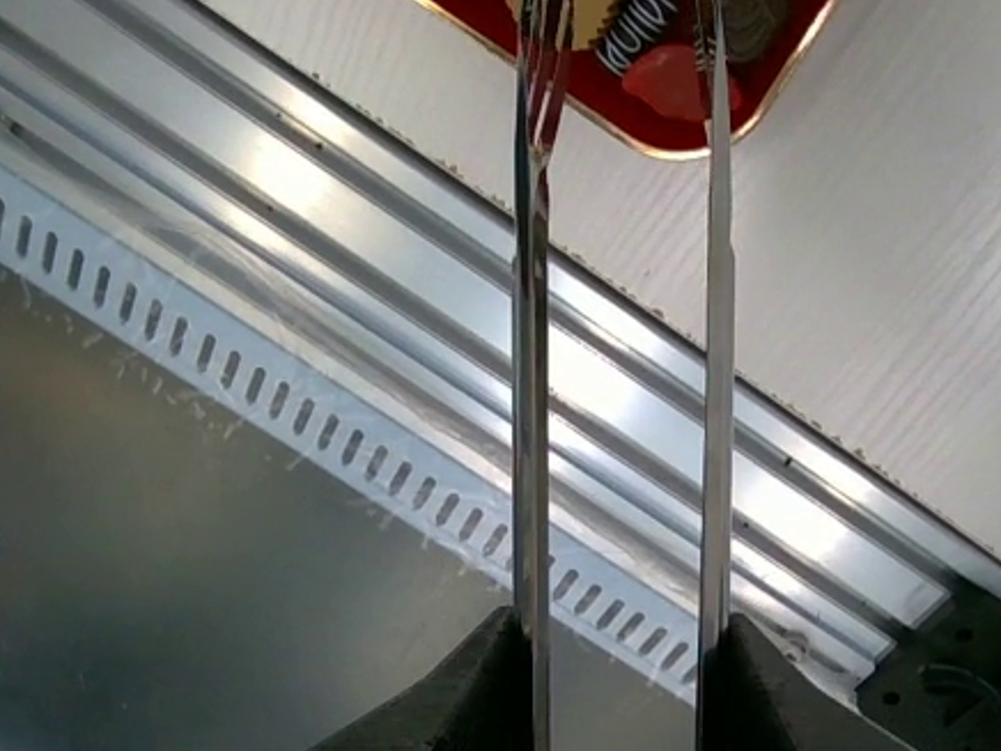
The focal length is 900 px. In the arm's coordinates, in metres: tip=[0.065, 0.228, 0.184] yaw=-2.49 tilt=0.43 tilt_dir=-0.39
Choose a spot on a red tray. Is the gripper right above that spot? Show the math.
Red tray: pixel (462, 8)
Going straight down, the gripper lands at: (747, 323)
Gap right in the image ≈ -0.083 m
Gap up in the image ≈ 0.091 m
Image right, in the arm's axes = (cos(yaw), sin(yaw)) = (cos(-2.49), sin(-2.49)) = (-0.795, -0.606)
Image up, in the arm's axes = (-sin(yaw), cos(yaw)) = (0.606, -0.795)
Move = gap right × image right + gap up × image up = -0.083 × (-0.795, -0.606) + 0.091 × (0.606, -0.795) = (0.121, -0.022) m
Goal = tip + move = (0.065, 0.228) + (0.121, -0.022) = (0.186, 0.206) m
Length of the move = √(0.121² + (-0.022)²) = 0.123 m
Lined up (within 0.02 m)? 0.123 ≥ 0.02, so no
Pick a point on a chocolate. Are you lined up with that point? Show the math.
Chocolate: pixel (646, 19)
Going straight down, the gripper lands at: (747, 323)
Gap right in the image ≈ -0.032 m
Gap up in the image ≈ 0.088 m
Image right, in the arm's axes = (cos(yaw), sin(yaw)) = (cos(-2.49), sin(-2.49)) = (-0.795, -0.606)
Image up, in the arm's axes = (-sin(yaw), cos(yaw)) = (0.606, -0.795)
Move = gap right × image right + gap up × image up = -0.032 × (-0.795, -0.606) + 0.088 × (0.606, -0.795) = (0.079, -0.051) m
Goal = tip + move = (0.065, 0.228) + (0.079, -0.051) = (0.144, 0.177) m
Length of the move = √(0.079² + (-0.051)²) = 0.094 m
Lined up (within 0.02 m)? 0.094 ≥ 0.02, so no
